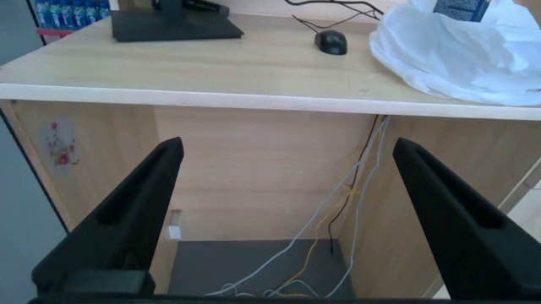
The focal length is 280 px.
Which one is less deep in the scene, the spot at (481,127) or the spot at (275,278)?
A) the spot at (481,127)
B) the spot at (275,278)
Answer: A)
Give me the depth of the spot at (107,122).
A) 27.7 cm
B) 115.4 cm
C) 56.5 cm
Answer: C)
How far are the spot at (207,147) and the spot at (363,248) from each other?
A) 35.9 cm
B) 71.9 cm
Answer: B)
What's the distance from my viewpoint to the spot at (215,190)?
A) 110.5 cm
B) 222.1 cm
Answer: A)
